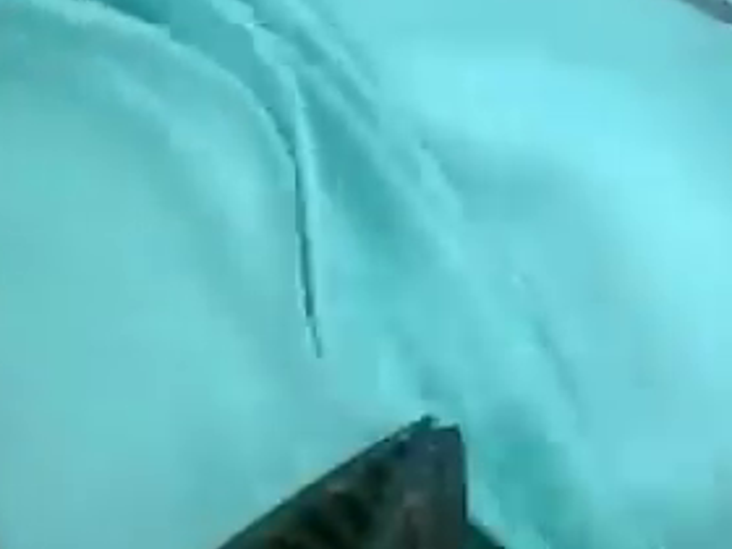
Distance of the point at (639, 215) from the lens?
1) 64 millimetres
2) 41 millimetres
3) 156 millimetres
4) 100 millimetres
3

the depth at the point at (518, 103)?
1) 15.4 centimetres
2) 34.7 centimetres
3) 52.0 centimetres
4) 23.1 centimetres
1

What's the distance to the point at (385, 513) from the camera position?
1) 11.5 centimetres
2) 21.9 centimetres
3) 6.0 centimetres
1

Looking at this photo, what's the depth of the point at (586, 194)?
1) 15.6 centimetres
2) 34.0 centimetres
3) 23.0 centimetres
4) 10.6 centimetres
1

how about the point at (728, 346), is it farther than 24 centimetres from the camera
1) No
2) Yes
1

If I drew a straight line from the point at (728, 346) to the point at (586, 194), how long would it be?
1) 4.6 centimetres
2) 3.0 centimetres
2

